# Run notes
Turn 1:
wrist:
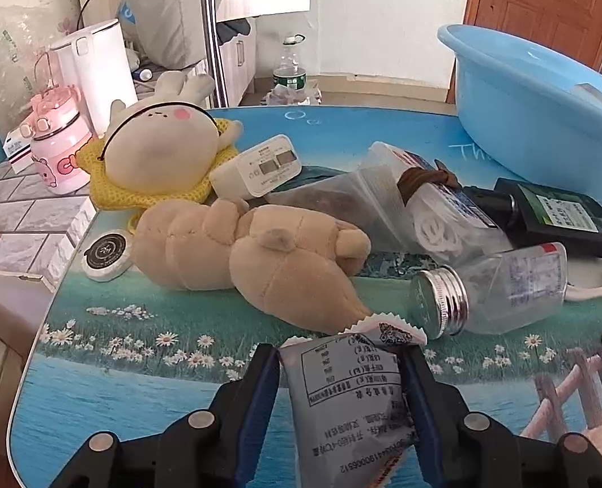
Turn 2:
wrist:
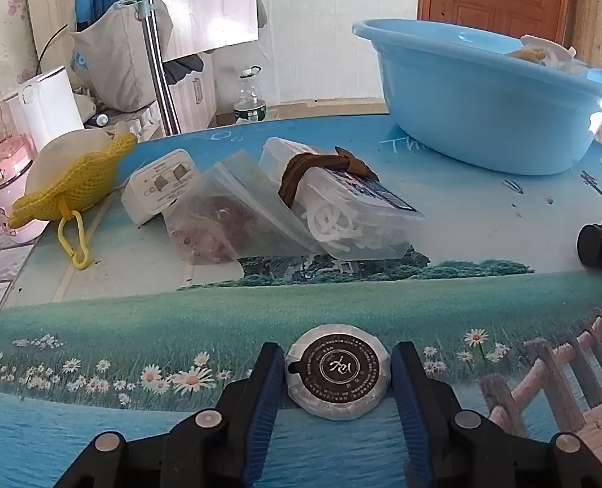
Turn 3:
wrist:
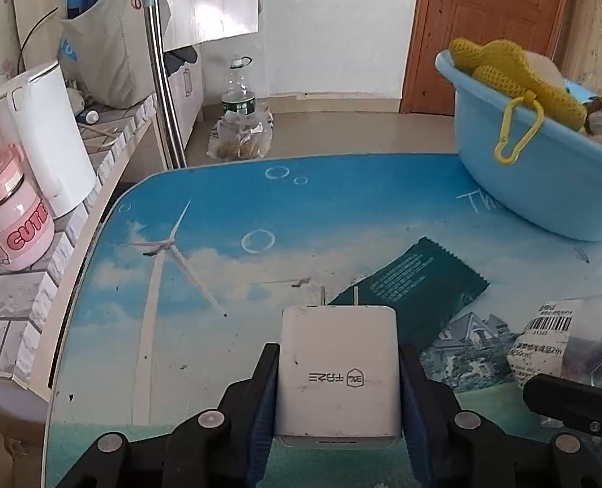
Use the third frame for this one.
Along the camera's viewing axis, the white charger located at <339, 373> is 4 in out.
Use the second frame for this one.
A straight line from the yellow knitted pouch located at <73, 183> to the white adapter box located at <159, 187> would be 3 in long.
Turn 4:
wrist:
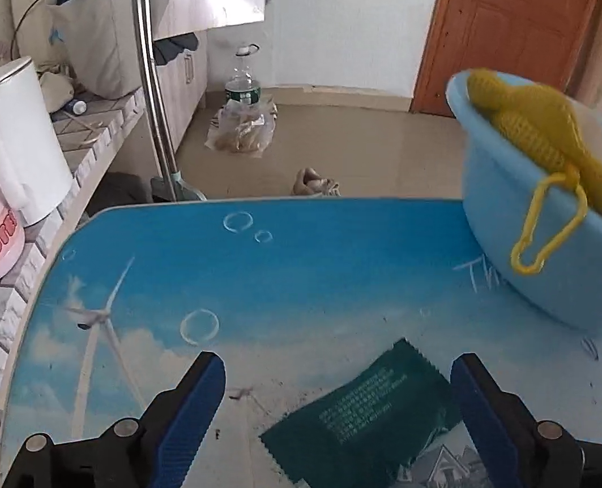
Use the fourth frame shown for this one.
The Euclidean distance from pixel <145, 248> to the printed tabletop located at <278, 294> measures 4 in.
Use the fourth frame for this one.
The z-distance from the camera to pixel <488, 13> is 46 in.
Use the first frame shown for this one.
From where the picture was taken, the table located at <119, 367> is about 6 in away.
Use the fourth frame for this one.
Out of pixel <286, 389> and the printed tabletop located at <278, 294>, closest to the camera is pixel <286, 389>.
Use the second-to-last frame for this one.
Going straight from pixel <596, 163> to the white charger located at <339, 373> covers 8 in.
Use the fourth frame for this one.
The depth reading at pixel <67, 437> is 5 in.
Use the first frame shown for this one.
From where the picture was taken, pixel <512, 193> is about 8 in away.
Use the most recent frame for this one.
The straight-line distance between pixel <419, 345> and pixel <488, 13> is 68 in.
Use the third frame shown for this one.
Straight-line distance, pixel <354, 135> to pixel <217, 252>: 54 in.
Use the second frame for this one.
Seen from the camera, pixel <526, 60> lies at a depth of 6 in.
